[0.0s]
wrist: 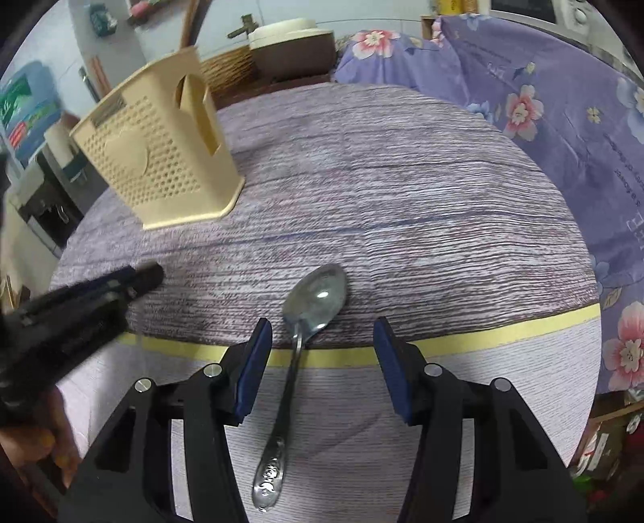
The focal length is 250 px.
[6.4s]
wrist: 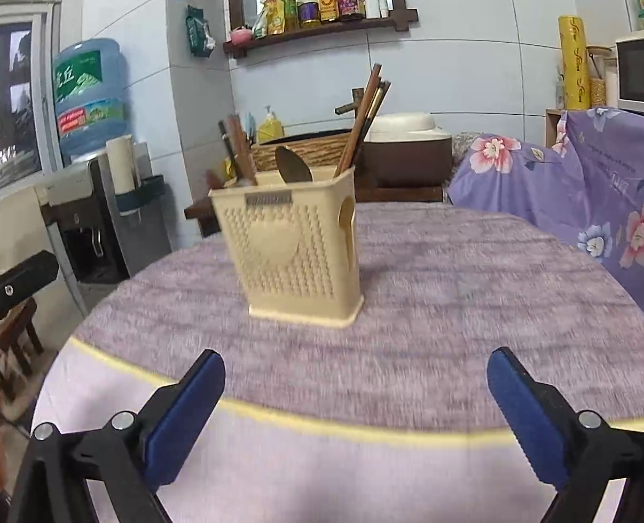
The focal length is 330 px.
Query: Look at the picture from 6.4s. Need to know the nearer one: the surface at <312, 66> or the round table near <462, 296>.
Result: The round table near <462, 296>
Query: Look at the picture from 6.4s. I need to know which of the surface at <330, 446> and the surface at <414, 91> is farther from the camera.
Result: The surface at <414, 91>
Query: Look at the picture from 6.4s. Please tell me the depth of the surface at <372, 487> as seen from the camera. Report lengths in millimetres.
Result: 177 mm
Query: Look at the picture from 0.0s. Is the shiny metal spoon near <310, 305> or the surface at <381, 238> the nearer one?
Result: The shiny metal spoon near <310, 305>
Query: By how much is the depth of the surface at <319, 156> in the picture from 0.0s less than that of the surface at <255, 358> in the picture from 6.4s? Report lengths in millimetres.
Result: 72 mm
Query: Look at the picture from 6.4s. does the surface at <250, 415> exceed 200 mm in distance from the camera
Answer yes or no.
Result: Yes
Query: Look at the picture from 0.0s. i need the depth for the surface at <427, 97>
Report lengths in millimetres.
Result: 305 mm
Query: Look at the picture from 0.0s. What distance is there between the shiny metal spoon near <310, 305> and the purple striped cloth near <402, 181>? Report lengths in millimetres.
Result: 137 mm
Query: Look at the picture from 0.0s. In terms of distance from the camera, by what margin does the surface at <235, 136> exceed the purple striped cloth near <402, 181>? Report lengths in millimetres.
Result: 129 mm
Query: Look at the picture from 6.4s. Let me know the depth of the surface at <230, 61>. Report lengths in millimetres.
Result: 1176 mm
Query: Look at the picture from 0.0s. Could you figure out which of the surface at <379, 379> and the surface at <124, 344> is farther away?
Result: The surface at <124, 344>
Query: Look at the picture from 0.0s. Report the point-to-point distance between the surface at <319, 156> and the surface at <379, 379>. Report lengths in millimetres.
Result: 217 mm
